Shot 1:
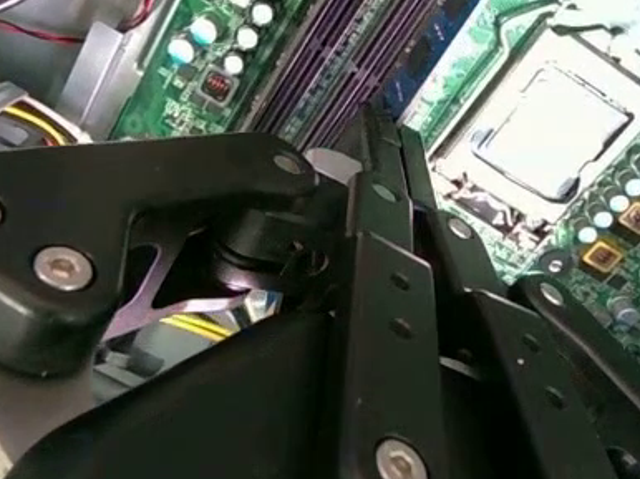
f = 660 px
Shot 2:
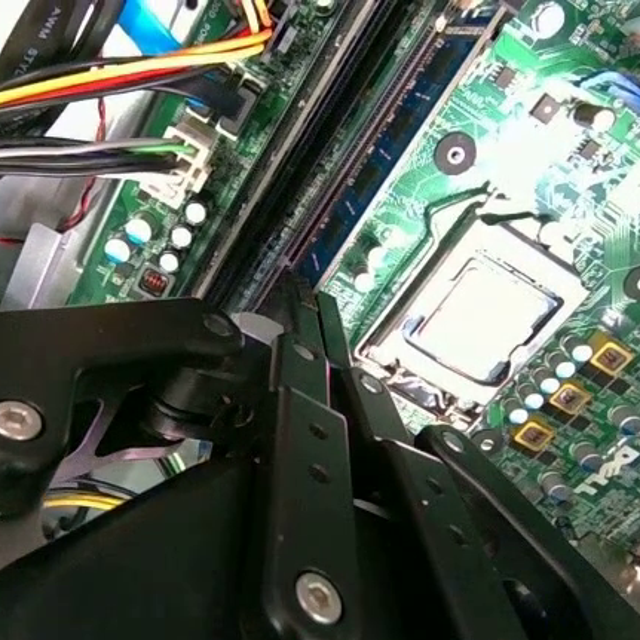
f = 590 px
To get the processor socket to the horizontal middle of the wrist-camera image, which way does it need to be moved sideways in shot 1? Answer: left
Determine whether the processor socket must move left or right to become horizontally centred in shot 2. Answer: left
